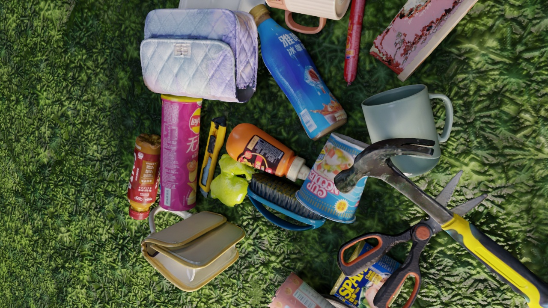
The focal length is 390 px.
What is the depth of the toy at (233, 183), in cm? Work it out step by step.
Edges: (238, 161), (222, 203)
Real size across the view: about 7.9 cm
Apparent size = sqrt((238 - 222)^2 + (203 - 161)^2) = 45 px
Distance = focal length * real size / apparent size = 390 * 7.9 / 45 = 68.5 cm
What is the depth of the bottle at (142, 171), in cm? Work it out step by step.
Edges: (150, 134), (138, 219)
Real size across the view: about 17.2 cm
Apparent size = sqrt((150 - 138)^2 + (219 - 134)^2) = 86 px
Distance = focal length * real size / apparent size = 390 * 17.2 / 86 = 78.0 cm
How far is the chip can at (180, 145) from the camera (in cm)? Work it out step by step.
Edges: (181, 96), (179, 211)
Real size across the view: about 21.0 cm
Apparent size = sqrt((181 - 179)^2 + (211 - 96)^2) = 115 px
Distance = focal length * real size / apparent size = 390 * 21.0 / 115 = 71.2 cm
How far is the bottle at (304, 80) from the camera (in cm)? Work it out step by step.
Edges: (255, 6), (331, 131)
Real size across the view: about 22.0 cm
Apparent size = sqrt((331 - 255)^2 + (131 - 6)^2) = 146 px
Distance = focal length * real size / apparent size = 390 * 22.0 / 146 = 58.8 cm
